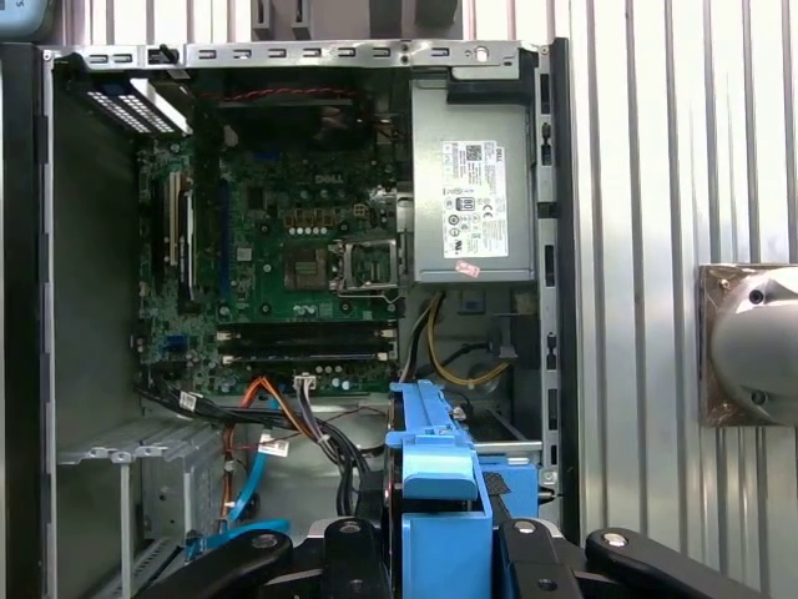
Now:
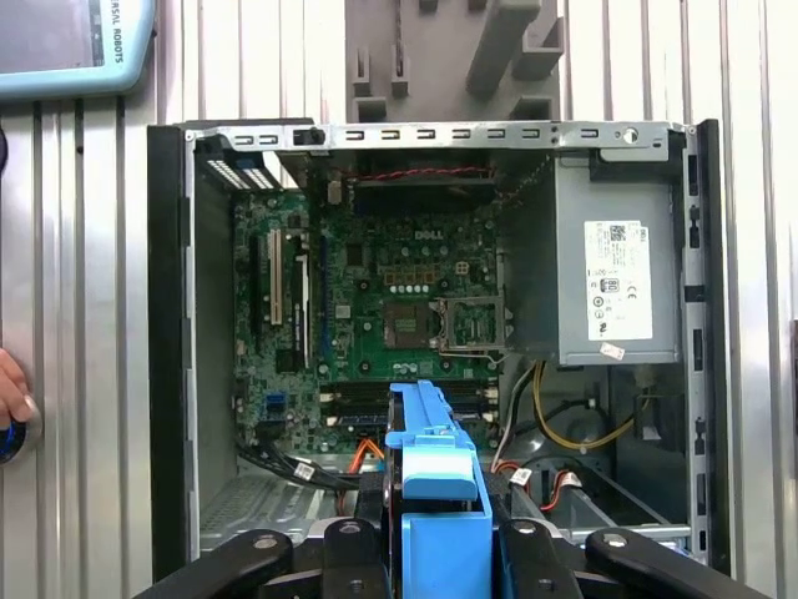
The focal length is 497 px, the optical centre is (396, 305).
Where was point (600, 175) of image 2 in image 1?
[457, 95]
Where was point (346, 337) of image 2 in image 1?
[247, 279]
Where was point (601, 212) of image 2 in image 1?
[457, 132]
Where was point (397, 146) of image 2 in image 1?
[248, 65]
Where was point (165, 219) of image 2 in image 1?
[20, 135]
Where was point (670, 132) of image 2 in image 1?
[521, 51]
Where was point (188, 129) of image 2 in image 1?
[47, 49]
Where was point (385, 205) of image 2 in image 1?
[267, 138]
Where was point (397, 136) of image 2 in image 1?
[248, 55]
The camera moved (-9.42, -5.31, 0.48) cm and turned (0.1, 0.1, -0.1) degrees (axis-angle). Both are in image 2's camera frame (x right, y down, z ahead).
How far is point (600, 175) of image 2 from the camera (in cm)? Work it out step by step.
Match in image 1: (457, 95)
Lens distortion: small
With the camera's turn undone = (457, 95) rotated by (-0.1, -0.1, 0.1) degrees = (456, 96)
Shift in x = 456 - 600 = -144 px
Pixels from centre = 456 - 396 = 60 px
Depth = (focal length · move right - pixels from centre · move ahead) / shift = (497 · (-9.42) - 60 · 0.48) / (-144) = (-4681.74 - 28.8) / (-144) = -4710.54 / (-144) = 32.7 cm
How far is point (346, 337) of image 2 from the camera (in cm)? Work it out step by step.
Match in image 1: (247, 279)
Lens distortion: small
With the camera's turn undone = (247, 279) rotated by (-0.1, -0.1, 0.1) degrees = (246, 280)
Shift in x = 246 - 346 = -100 px
Pixels from centre = 246 - 396 = -150 px
Depth = (focal length · move right - pixels from centre · move ahead) / shift = (497 · (-9.42) - (-150) · 0.48) / (-100) = (-4681.74 - (-72)) / (-100) = -4609.74 / (-100) = 46.1 cm
